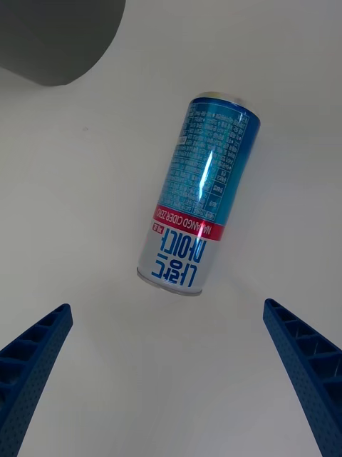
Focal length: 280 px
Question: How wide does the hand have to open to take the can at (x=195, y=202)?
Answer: Somewhere near 49 millimetres.

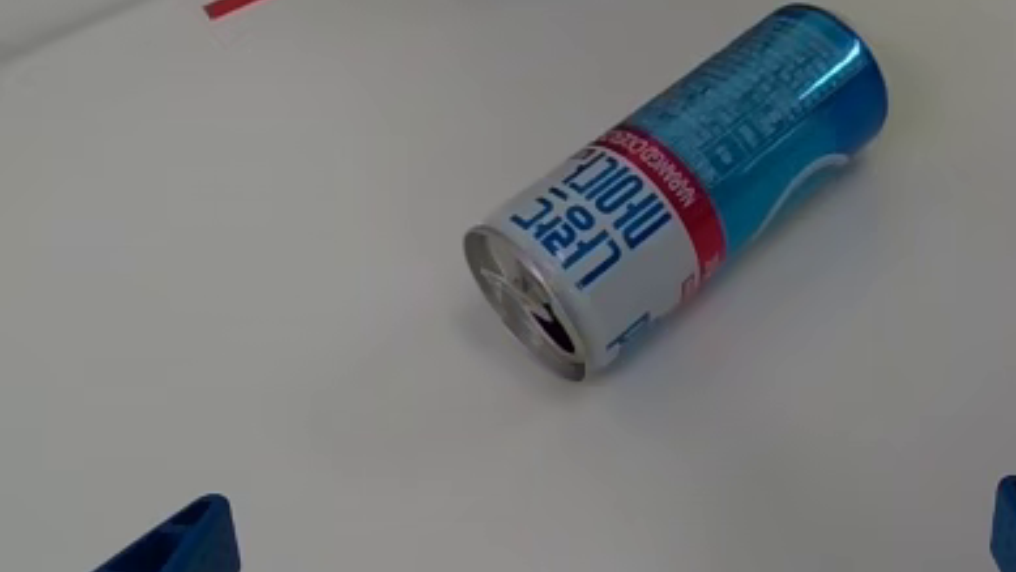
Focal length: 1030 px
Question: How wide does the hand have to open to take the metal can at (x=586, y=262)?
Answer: Somewhere near 50 millimetres.

